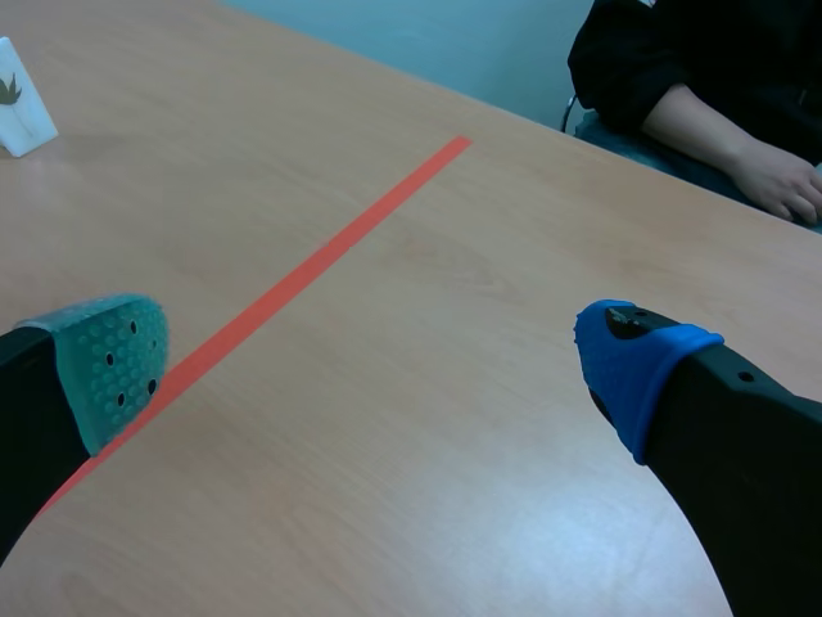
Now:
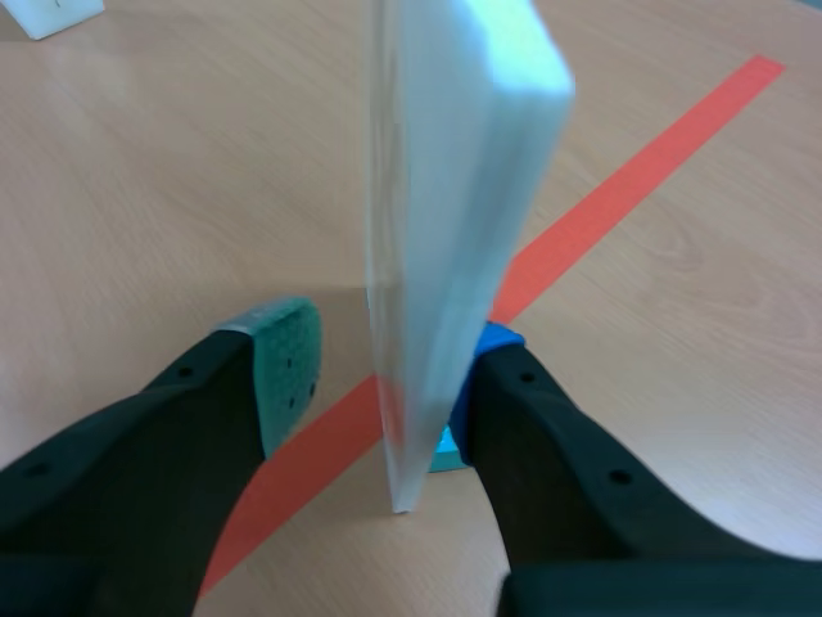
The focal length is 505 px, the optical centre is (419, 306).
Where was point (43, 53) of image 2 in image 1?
[22, 166]
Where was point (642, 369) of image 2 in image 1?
[380, 289]
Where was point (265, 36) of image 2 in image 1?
[170, 145]
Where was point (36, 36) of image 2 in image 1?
[17, 155]
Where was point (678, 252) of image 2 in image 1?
[403, 238]
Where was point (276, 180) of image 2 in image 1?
[191, 225]
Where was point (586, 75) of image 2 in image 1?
[363, 153]
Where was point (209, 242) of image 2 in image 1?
[159, 259]
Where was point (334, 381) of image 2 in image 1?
[234, 310]
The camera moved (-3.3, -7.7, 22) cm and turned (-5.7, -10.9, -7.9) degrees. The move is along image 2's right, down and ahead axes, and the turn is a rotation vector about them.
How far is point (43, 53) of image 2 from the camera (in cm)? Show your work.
Same point in image 1: (22, 166)
Lens distortion: small
Without the rotation = (22, 166) rotated by (5.7, 10.9, 7.9) degrees = (171, 87)
Shift in x = 171 - 43 = 128 px
Pixels from centre = 171 - 419 = -248 px
Depth = (focal length * move right - pixels from centre * move ahead) / shift = (505 * (-3.3) - (-248) * 22) / 128 = (-1666.5 - (-5456)) / 128 = 3789.5 / 128 = 29.6 cm
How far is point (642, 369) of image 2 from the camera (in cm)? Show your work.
Same point in image 1: (380, 289)
Lens distortion: small
Without the rotation = (380, 289) rotated by (5.7, 10.9, 7.9) degrees = (483, 240)
Shift in x = 483 - 642 = -159 px
Pixels from centre = 483 - 419 = 64 px
Depth = (focal length * move right - pixels from centre * move ahead) / shift = (505 * (-3.3) - 64 * 22) / (-159) = (-1666.5 - 1408) / (-159) = -3074.5 / (-159) = 19.3 cm
